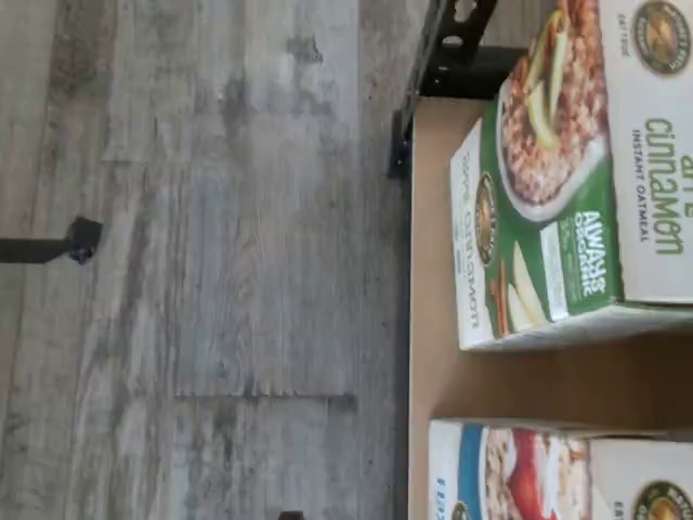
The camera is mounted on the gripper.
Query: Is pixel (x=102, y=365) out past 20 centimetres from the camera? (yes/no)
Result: Yes.
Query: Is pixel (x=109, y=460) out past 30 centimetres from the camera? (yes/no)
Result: Yes.
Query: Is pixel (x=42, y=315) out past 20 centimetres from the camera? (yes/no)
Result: Yes.
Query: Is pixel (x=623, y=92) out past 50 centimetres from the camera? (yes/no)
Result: No.
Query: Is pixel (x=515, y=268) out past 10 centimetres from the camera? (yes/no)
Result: Yes.
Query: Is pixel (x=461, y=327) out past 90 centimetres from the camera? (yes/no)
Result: No.
